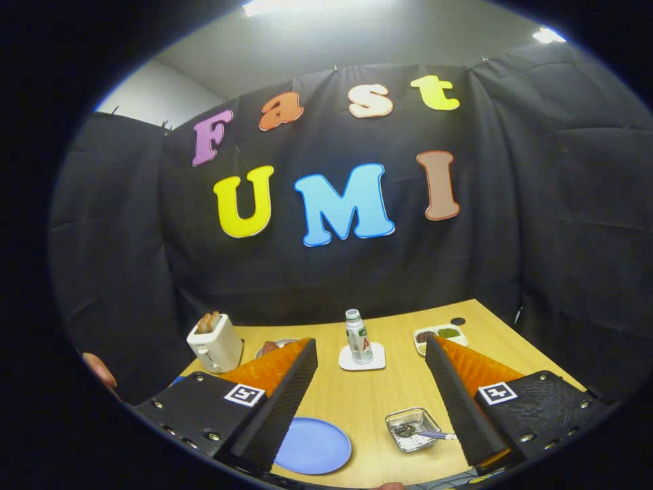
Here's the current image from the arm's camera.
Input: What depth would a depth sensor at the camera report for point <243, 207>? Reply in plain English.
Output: Point <243, 207> sits about 91.0 cm away.
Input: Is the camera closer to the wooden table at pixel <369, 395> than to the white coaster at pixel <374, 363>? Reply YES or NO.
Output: YES
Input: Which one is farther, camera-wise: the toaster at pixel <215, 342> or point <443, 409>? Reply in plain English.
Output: The toaster at pixel <215, 342>.
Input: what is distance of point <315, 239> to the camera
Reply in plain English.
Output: The depth is 87.9 cm.
